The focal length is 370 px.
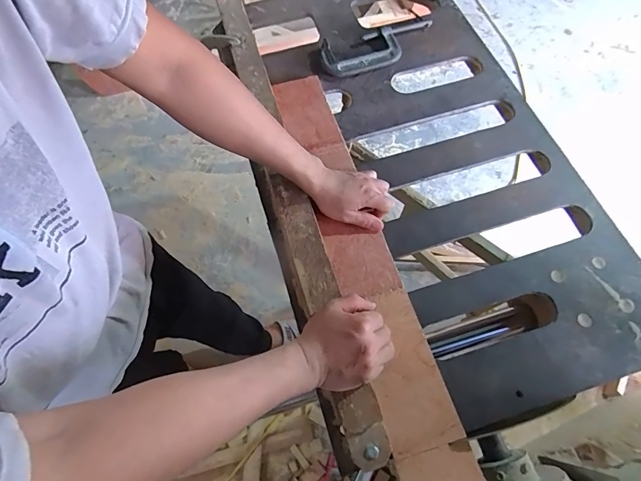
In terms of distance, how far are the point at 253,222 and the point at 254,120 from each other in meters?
1.06

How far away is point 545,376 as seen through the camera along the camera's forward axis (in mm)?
478

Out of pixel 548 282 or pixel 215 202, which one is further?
pixel 215 202

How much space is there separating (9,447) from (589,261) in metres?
0.66

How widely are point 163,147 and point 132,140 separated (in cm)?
14.6

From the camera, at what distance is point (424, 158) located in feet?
1.99

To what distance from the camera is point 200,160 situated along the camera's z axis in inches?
62.46

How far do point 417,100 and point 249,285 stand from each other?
0.93 metres

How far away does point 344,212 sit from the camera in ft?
1.71

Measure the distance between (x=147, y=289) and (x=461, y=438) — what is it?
479mm

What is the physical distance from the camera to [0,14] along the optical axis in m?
0.23

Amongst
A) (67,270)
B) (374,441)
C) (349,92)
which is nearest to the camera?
(67,270)

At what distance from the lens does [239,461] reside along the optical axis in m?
1.11

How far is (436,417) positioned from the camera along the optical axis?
17.29 inches

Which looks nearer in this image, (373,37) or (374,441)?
(374,441)

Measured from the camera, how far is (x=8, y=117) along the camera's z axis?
228 millimetres

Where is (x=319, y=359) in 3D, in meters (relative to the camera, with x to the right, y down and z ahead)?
(-0.001, 0.129, 0.398)

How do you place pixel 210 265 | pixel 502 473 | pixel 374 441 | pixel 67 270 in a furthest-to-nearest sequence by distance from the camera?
pixel 210 265 > pixel 502 473 > pixel 374 441 > pixel 67 270

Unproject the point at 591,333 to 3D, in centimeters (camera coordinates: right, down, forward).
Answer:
(35.9, 12.3, 49.8)

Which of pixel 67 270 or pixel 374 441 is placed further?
pixel 374 441

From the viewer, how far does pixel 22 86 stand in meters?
0.26

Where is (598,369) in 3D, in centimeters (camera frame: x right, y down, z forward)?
(35.5, 16.4, 47.8)

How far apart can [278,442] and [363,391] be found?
86.8 cm
